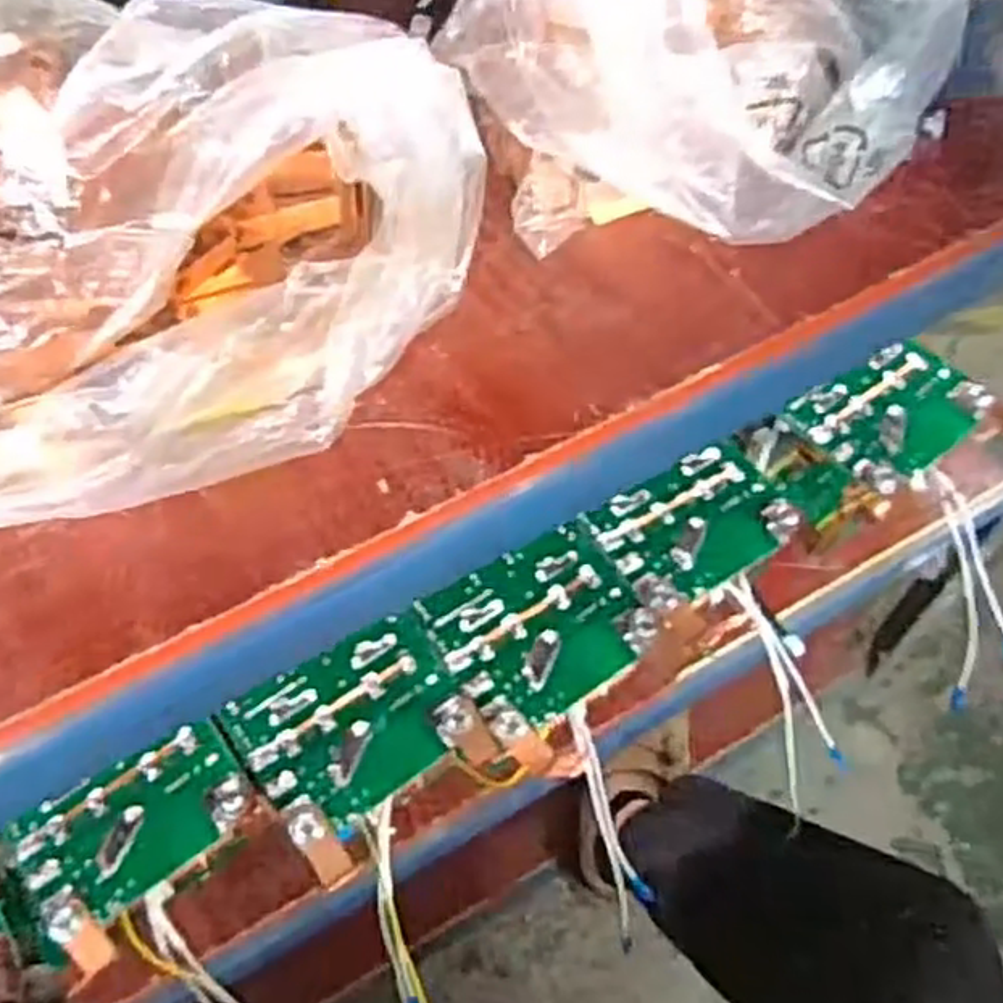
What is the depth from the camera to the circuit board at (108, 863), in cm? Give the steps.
Edges: (27, 912), (250, 788)
True span parallel to the image plane ≈ 14.1 cm
Span in the image = √((250 - 27)² + (912 - 788)²) = 255 px
Focal length ≈ 1020 px
Distance from the camera = focal length · true span / span in the image = 1020 · 14.1 / 255 = 56.4 cm
